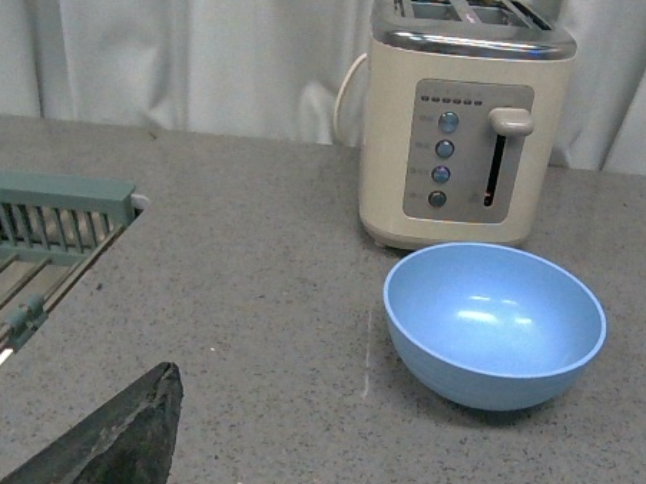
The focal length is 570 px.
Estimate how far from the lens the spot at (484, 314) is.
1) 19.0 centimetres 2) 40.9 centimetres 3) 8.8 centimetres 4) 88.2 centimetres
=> 2) 40.9 centimetres
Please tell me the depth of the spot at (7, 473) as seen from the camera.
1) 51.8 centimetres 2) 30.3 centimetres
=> 2) 30.3 centimetres
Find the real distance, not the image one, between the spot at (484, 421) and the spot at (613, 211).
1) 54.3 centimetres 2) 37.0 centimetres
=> 2) 37.0 centimetres
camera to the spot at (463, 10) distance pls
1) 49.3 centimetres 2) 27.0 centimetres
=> 1) 49.3 centimetres
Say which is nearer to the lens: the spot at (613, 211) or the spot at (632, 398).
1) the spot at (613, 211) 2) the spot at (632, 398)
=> 2) the spot at (632, 398)
